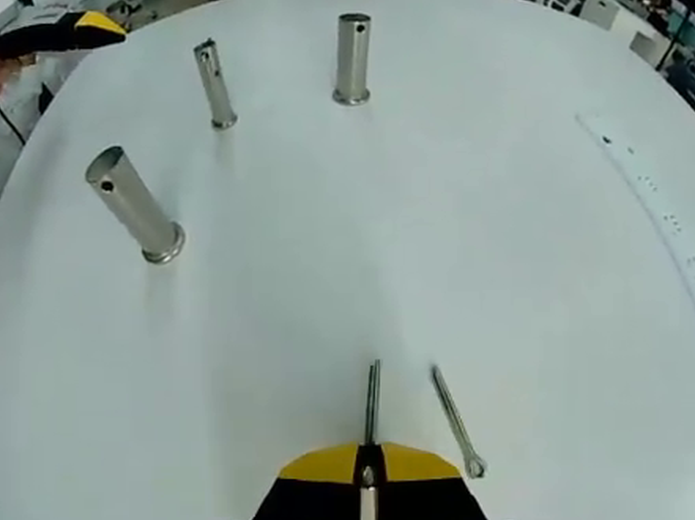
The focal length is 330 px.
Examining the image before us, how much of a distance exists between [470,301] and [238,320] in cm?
10.6

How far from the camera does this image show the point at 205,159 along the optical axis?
19.2 centimetres

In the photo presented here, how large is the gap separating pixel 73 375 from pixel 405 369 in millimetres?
171

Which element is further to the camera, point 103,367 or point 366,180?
point 366,180

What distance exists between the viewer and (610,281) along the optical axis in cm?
15.5

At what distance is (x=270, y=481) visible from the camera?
10.8 cm

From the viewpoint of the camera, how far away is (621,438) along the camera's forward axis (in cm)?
11.0

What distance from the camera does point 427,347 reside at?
0.137 meters

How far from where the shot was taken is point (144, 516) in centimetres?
9.4

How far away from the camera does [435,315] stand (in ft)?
0.472

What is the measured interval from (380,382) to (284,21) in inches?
15.35

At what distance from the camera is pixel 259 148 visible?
7.69 inches

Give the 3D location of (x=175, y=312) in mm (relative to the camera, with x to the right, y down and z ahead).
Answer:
(-82, 23, 143)

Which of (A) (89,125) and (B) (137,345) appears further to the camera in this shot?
(A) (89,125)

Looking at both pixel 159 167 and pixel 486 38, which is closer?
pixel 159 167

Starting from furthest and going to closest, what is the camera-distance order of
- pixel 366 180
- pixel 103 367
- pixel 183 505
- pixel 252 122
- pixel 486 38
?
pixel 486 38, pixel 252 122, pixel 366 180, pixel 103 367, pixel 183 505

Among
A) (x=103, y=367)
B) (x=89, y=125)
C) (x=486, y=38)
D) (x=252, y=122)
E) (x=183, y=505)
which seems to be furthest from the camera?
(x=486, y=38)

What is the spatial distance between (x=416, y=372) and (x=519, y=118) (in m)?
0.214

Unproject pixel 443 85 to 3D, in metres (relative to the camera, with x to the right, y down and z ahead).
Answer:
(0.077, -0.144, 0.239)

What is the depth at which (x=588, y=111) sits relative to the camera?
0.251 m

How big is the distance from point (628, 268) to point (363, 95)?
0.213 metres

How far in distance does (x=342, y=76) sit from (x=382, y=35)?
5.66 inches

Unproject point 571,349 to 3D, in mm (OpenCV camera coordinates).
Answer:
(112, 41, 135)
